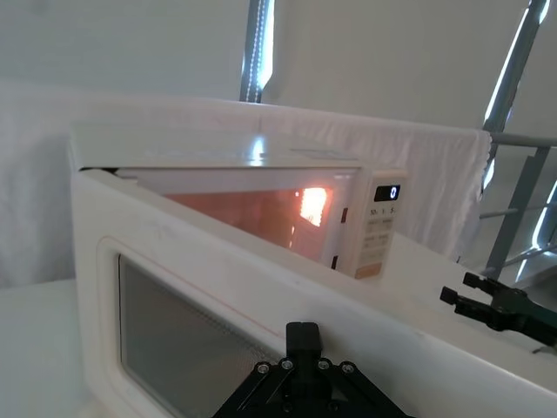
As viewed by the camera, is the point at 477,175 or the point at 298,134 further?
the point at 477,175

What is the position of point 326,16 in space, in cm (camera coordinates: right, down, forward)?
(13.3, -56.6, 101.0)

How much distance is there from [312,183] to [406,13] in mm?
1028

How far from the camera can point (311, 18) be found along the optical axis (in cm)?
98.7

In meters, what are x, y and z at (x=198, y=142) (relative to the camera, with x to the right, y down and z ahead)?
(-0.112, -0.090, 0.465)

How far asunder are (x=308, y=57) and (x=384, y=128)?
12.44 inches

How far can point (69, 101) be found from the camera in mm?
546

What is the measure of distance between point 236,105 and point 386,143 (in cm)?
46.7

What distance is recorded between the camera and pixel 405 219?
1138 millimetres

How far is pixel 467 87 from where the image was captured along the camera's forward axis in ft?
4.86

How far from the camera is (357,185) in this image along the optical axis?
488mm

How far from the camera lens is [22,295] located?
51.1cm

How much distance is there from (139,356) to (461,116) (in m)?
1.64

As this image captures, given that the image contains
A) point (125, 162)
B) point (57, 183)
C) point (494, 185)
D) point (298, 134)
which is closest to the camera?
point (125, 162)

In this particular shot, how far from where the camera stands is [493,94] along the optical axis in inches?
64.90

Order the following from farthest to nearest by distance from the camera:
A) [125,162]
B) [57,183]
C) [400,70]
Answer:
[400,70] → [57,183] → [125,162]

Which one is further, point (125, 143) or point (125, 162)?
point (125, 143)

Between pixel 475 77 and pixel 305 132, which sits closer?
pixel 305 132

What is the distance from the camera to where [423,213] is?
1.18 meters

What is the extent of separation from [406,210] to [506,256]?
1.15 m

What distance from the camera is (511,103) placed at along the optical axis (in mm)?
1684

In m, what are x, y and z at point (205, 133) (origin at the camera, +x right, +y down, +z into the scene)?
(-0.119, -0.119, 0.544)

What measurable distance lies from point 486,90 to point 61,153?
170.6 centimetres
